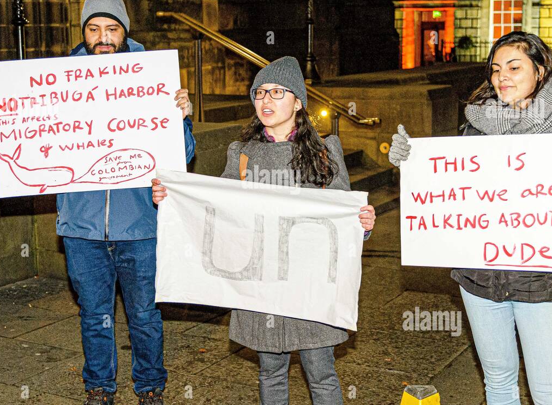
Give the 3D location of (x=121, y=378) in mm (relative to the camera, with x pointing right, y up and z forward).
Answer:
(-973, -1109, 5400)

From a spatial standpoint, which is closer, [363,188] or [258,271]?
[258,271]

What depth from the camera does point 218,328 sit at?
20.9 feet

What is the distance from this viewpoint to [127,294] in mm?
4513

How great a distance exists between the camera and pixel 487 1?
1521 inches

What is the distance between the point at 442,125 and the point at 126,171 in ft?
27.7

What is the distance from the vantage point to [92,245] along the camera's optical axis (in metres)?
4.41

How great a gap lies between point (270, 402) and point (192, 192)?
103 centimetres

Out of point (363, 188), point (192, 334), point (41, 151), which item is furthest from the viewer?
point (363, 188)

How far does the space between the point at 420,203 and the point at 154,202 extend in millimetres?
1287

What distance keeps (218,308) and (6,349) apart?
174cm

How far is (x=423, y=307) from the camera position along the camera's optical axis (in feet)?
22.5

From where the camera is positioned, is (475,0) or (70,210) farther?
(475,0)

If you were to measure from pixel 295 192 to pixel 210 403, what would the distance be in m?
1.76

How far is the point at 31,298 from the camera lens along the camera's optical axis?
6.97 metres

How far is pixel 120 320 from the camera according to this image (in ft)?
21.6

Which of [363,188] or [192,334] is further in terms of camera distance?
[363,188]

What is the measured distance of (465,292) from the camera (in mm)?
3785

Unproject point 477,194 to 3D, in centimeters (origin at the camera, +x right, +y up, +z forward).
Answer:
(87, 4, 371)

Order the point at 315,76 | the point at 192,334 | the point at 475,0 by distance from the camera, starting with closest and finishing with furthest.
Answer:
the point at 192,334 → the point at 315,76 → the point at 475,0

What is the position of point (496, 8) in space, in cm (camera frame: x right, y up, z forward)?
(994, 875, 3869)

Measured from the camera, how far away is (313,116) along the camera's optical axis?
16.2ft

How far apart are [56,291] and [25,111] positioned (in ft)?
10.0
